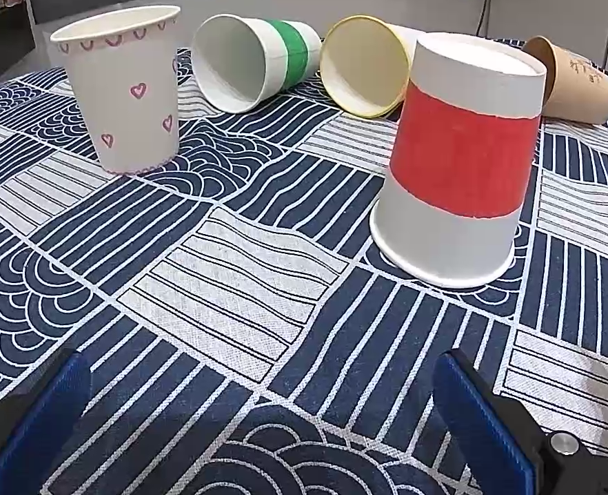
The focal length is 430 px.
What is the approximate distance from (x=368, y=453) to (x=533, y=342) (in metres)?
0.082

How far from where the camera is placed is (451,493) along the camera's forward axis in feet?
0.353

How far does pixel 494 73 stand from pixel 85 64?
185mm

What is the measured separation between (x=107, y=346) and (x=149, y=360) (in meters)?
0.018

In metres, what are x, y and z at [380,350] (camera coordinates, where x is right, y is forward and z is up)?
(0.028, 0.148, -0.037)

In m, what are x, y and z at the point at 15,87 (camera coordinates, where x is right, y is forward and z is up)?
(-0.317, 0.368, 0.178)

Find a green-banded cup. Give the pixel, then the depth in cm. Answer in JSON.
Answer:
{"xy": [254, 68], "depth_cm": 29.3}

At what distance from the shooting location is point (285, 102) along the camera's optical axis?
310 millimetres

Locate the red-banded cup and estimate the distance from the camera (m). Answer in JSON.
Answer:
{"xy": [461, 157], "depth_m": 0.143}

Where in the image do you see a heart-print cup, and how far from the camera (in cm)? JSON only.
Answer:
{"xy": [123, 95], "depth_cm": 19.6}

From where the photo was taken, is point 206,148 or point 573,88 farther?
point 573,88

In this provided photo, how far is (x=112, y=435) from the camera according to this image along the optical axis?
11.7 centimetres

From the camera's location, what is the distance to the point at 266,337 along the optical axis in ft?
0.496

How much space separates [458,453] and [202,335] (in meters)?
0.099

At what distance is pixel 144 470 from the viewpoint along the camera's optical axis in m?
0.110

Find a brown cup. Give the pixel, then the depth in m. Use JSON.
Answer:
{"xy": [575, 88], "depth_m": 0.277}

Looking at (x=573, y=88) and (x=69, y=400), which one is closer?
(x=69, y=400)

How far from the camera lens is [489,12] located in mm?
986

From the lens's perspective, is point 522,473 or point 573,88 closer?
point 522,473

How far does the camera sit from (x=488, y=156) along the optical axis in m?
0.140

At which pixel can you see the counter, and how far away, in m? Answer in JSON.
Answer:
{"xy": [192, 282], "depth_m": 0.171}

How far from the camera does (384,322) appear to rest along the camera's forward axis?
0.517 feet

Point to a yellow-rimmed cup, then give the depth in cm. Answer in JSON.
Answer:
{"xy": [365, 74], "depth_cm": 28.9}
